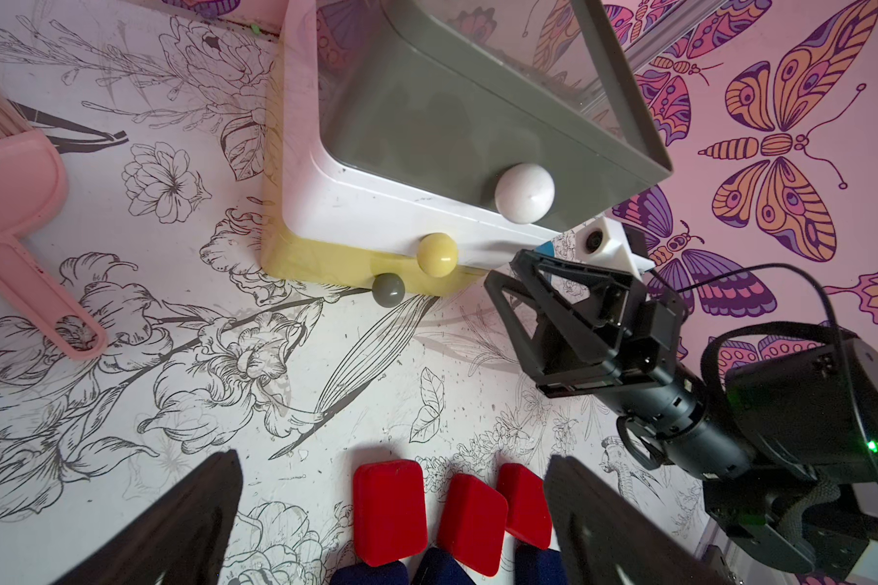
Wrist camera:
- How far are you from the pink brush at <6, 185>? Measure from the fingertips. (in m) Reply in plain English.
- From the fingertips, the distance to the pink brush at <6, 185> comes to 0.279 meters.
- In 3D, how far are the fingertips from the white knob at <526, 184> (m)? Reply in plain English.
- Measured at the fingertips, my distance to the white knob at <526, 184> is 0.144 meters.
